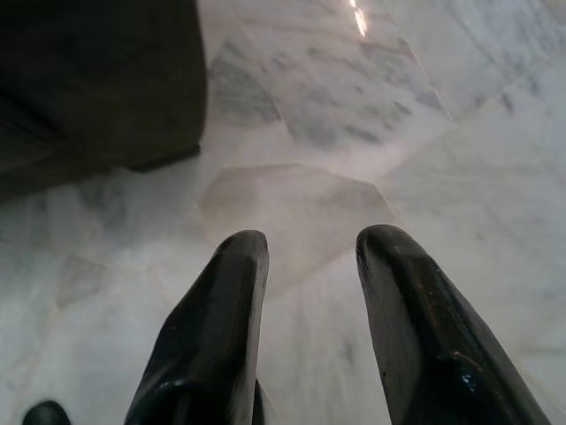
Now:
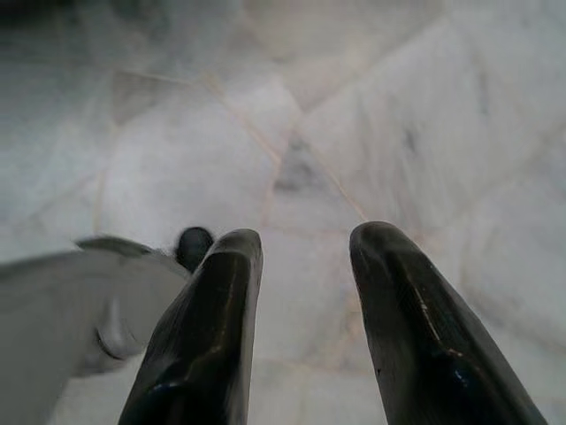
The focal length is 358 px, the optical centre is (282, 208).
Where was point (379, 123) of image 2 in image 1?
[317, 329]
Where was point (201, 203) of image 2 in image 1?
[123, 400]
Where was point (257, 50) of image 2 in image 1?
[204, 246]
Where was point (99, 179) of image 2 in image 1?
[27, 364]
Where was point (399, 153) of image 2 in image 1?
[335, 363]
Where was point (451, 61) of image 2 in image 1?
hidden
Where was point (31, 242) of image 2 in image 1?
out of view
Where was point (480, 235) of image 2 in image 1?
out of view
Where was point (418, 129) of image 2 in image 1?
[357, 339]
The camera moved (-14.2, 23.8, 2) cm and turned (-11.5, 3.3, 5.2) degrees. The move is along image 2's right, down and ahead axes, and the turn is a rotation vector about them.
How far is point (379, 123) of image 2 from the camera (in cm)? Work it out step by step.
Match in image 1: (317, 329)
Lens distortion: small
Without the rotation = (317, 329) rotated by (11.5, -3.3, -5.2) degrees = (302, 250)
Shift in y = 250 - 123 = 127 px
Pixels from centre = 250 - 208 = 42 px
Depth = (focal length * move down - pixels from centre * move ahead) / shift = (358 * 23.8 - 42 * 2) / 127 = (8520.4 - 84) / 127 = 8436.4 / 127 = 66.4 cm
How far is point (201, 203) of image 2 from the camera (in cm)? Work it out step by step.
Match in image 1: (123, 400)
Lens distortion: small
Without the rotation = (123, 400) rotated by (11.5, -3.3, -5.2) degrees = (127, 332)
Shift in y = 332 - 203 = 129 px
Pixels from centre = 332 - 208 = 124 px
Depth = (focal length * move down - pixels from centre * move ahead) / shift = (358 * 23.8 - 124 * 2) / 129 = (8520.4 - 248) / 129 = 8272.4 / 129 = 64.1 cm
